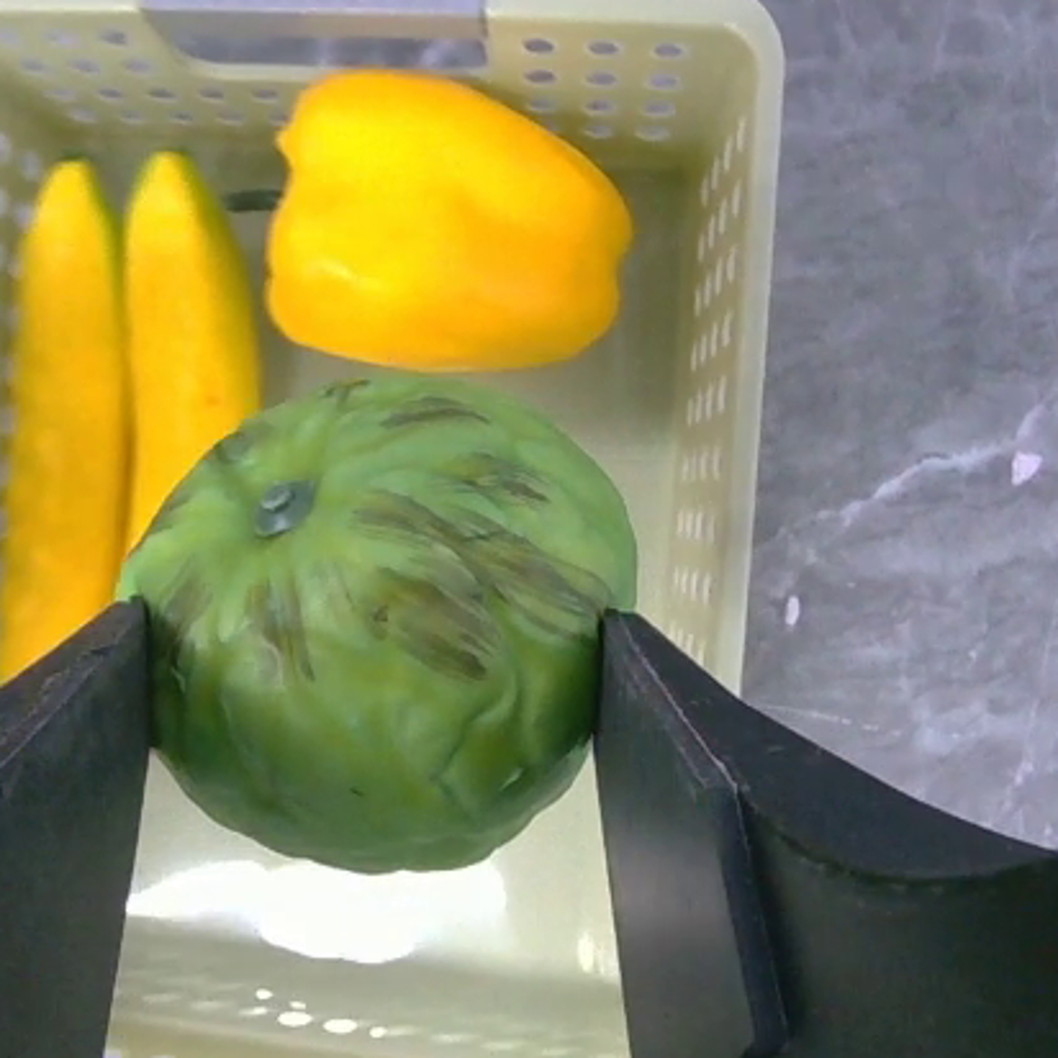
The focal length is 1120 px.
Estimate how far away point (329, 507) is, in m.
0.137
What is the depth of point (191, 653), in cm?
13.5
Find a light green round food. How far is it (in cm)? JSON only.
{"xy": [381, 563], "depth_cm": 13.0}
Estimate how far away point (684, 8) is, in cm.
24.0
